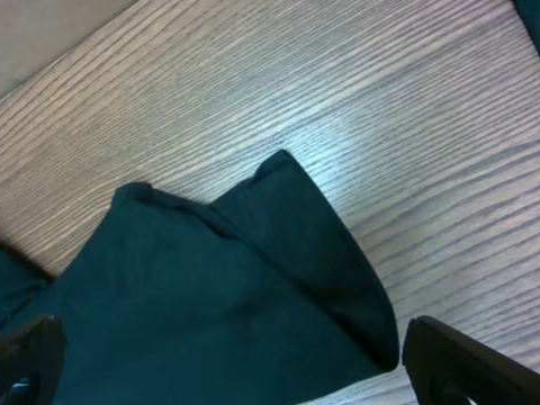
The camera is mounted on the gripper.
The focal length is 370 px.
line length the spot at (61,20) to the spot at (431,122) (m)	0.31
the spot at (426,325)/the spot at (159,18) closer to camera	spot at (426,325)
depth to the spot at (383,199) (m)	0.28
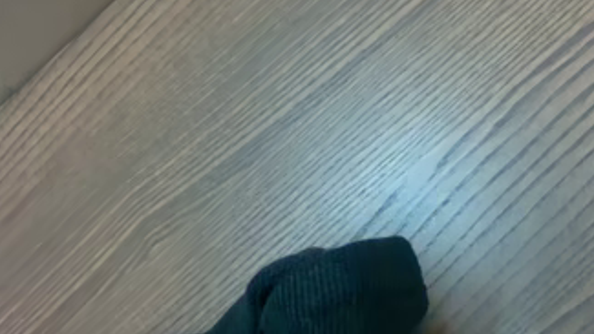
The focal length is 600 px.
line length the spot at (59,283) to the spot at (366,106) (m)	0.26
depth to the spot at (22,179) (m)	0.47
